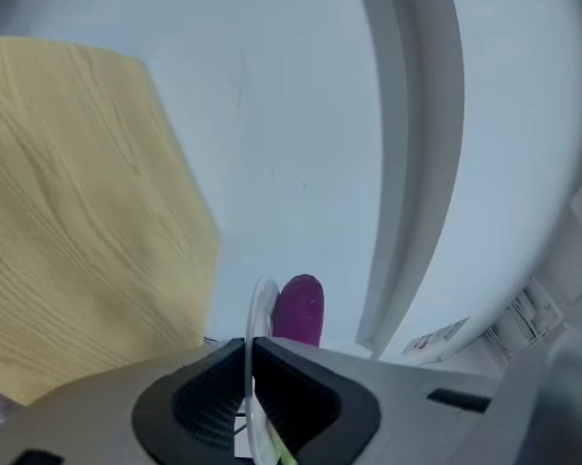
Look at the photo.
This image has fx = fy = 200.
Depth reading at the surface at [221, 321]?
Around 98.7 centimetres.
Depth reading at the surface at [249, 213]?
Around 63.9 centimetres.
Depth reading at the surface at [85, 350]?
Around 10.7 centimetres.
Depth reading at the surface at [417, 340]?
Around 125.7 centimetres.
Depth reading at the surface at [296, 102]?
Around 48.2 centimetres.
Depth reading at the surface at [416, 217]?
Around 76.1 centimetres.
